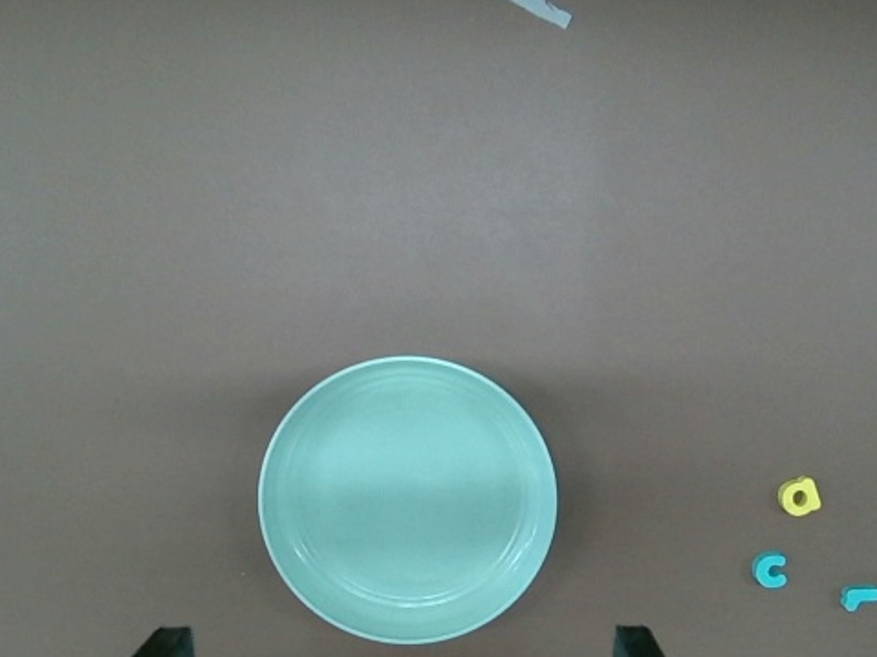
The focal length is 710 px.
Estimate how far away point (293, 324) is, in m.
0.48
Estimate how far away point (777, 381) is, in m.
0.49
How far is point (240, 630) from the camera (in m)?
0.51
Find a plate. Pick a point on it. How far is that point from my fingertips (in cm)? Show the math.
Where the fingertips would meet: pixel (406, 642), depth ≈ 16.4 cm
Plate: pixel (405, 485), depth ≈ 49.1 cm
Forward = object depth - fingertip depth = 49.1 - 16.4 = 32.7 cm
Right of the fingertips ≈ -2.1 cm
Down from the fingertips ≈ 1.5 cm
Total distance = √(forward² + right² + down²) = √(32.7² + (-2.1)² + 1.5²) = 32.8 cm
